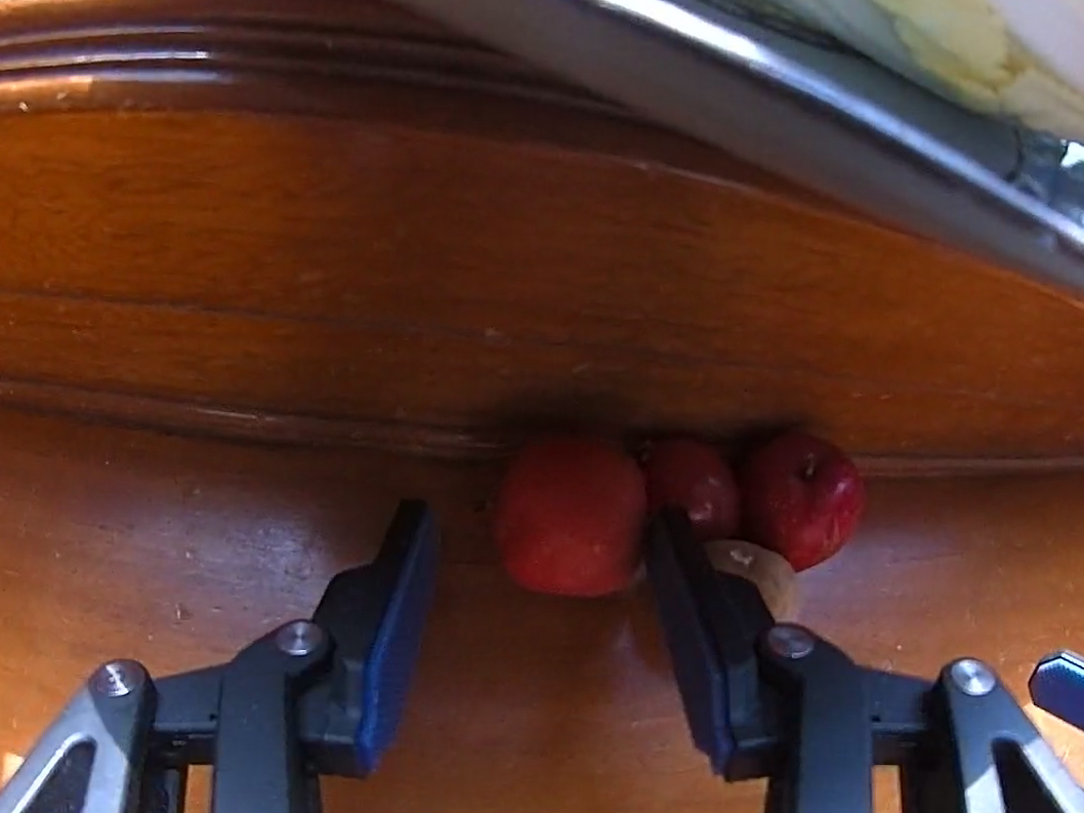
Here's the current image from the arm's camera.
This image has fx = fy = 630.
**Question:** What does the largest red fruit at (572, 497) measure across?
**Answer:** 3 centimetres

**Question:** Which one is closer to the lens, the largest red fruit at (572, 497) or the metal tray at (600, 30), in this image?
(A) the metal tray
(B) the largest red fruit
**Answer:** A

